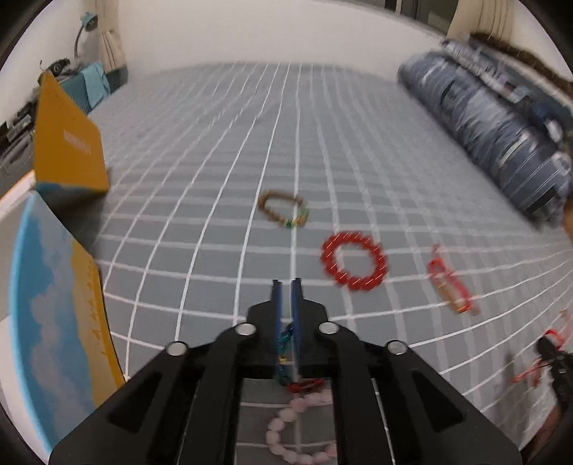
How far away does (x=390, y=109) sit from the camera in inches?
24.10

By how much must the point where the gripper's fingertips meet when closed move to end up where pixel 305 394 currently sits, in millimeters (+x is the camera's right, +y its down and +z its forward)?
(16, 87, 5)

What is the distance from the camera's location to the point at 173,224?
0.234 m

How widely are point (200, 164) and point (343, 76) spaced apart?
783mm

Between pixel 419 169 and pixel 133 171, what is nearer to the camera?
pixel 133 171

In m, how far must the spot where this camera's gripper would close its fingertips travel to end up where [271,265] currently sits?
0.081

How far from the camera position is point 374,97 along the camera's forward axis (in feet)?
2.130

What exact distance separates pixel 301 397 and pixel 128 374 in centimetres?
14.9

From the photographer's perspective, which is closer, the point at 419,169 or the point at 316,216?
the point at 316,216

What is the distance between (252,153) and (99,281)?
0.298 metres

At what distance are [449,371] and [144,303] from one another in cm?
30.4

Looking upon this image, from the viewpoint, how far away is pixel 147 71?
28.87 inches

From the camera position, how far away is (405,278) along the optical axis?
0.677 ft

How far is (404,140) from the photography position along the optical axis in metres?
0.474

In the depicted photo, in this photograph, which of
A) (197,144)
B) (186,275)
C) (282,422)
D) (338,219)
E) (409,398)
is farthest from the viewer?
(197,144)

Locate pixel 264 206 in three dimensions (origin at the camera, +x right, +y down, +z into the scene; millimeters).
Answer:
(-24, -33, 260)

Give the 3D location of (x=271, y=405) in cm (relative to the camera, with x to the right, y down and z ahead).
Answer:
(-1.0, 12.9, 12.9)

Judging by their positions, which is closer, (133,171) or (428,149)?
(133,171)

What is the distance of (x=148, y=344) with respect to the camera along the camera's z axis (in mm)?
146

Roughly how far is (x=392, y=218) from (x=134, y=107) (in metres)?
0.868

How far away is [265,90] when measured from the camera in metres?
0.621

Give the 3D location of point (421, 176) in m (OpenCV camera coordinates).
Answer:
(0.265, -0.114, 0.359)

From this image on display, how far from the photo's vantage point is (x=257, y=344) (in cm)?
7.1

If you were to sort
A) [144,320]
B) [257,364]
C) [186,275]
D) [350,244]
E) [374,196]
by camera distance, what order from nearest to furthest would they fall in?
[257,364]
[144,320]
[186,275]
[350,244]
[374,196]

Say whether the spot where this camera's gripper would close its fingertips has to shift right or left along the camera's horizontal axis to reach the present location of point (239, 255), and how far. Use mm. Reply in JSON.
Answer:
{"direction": "left", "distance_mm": 44}

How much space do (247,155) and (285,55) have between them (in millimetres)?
793

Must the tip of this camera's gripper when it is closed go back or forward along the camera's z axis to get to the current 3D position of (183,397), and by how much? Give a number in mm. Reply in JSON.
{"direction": "back", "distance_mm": 82}
